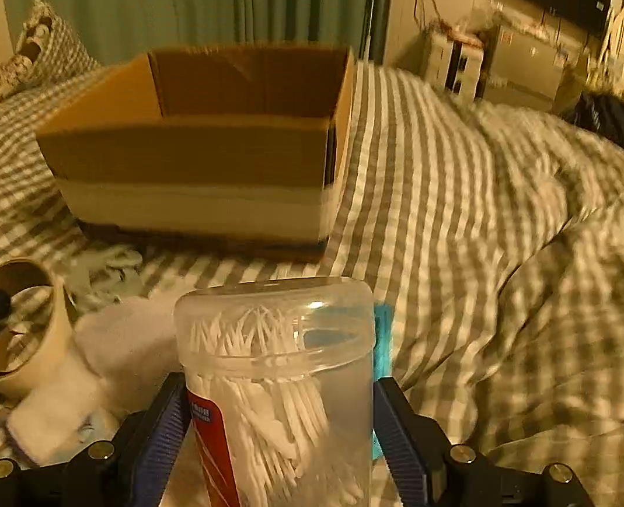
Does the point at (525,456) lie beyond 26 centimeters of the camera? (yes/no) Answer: no
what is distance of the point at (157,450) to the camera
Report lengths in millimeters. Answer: 73 millimeters
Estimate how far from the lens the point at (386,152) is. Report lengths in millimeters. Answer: 360 millimeters
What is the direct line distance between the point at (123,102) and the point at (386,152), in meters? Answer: 0.26 meters
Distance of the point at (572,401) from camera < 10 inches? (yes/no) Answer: yes
